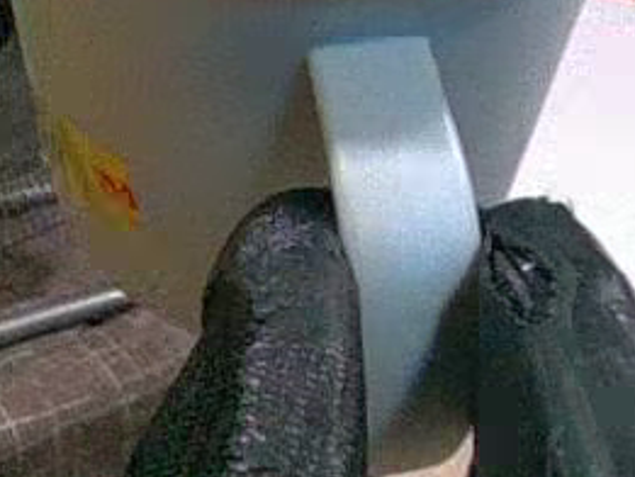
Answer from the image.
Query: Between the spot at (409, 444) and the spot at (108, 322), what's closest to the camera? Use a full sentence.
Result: From the camera's viewpoint, the closer of the spot at (409, 444) and the spot at (108, 322) is the spot at (409, 444).
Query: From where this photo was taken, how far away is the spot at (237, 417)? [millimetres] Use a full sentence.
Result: The distance between the lens and the spot at (237, 417) is 66 millimeters.
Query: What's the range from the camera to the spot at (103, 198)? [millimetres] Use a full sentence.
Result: In this image, the depth of the spot at (103, 198) is roughly 128 millimeters.
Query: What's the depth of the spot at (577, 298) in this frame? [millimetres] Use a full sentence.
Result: Along the camera's viewing axis, the spot at (577, 298) is 75 millimeters out.
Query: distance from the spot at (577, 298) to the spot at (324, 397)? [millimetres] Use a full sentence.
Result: The estimated distance from the spot at (324, 397) to the spot at (577, 298) is 21 millimeters.
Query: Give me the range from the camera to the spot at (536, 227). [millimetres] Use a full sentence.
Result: In this image, the depth of the spot at (536, 227) is roughly 85 millimeters.
